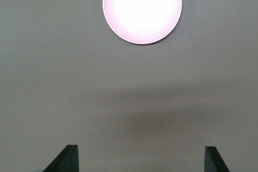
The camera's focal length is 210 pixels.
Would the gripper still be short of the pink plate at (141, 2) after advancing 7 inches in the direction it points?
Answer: Yes
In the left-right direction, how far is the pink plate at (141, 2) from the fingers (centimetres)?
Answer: left 2.6
